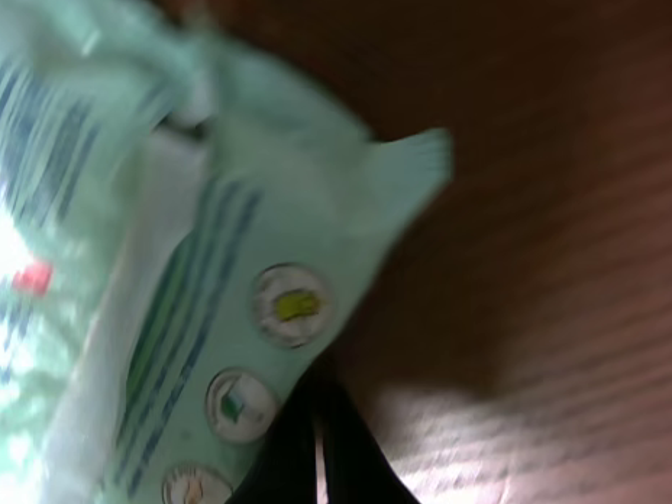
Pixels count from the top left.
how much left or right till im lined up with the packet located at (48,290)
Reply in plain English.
From here, 1.9 inches to the left.
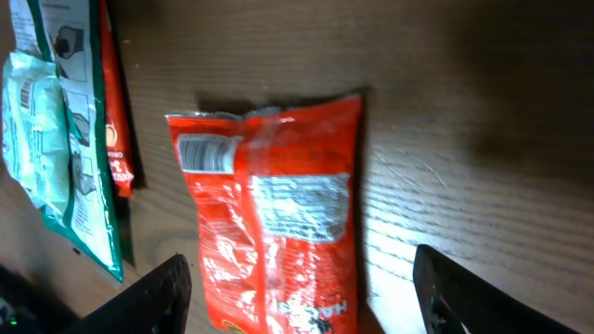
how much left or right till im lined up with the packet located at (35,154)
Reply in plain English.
From here, 8.4 inches to the left.
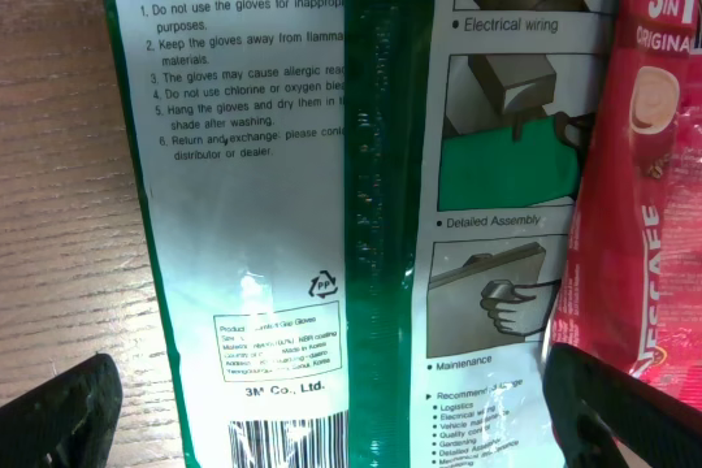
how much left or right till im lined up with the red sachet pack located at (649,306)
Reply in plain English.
From here, 3.3 inches to the right.
